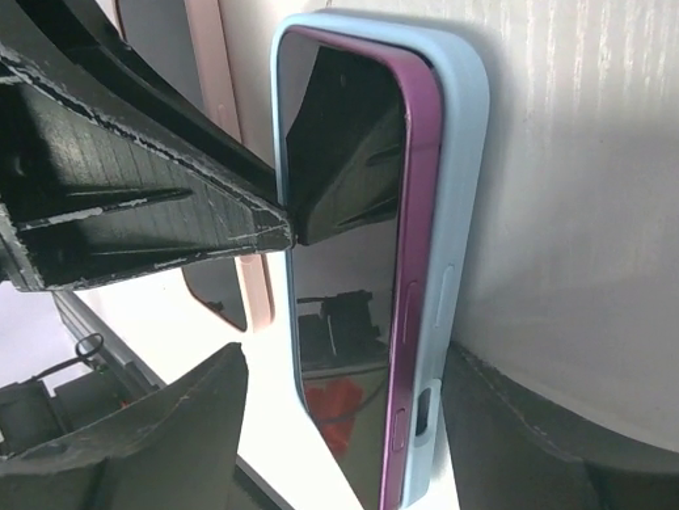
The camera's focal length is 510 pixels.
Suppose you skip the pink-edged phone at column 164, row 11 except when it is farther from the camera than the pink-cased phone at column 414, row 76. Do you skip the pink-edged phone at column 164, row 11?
no
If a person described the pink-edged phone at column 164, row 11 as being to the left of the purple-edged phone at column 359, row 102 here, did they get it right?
yes
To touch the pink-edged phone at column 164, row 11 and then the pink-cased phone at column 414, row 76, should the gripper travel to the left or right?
right
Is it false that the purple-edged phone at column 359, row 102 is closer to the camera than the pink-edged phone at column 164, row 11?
no
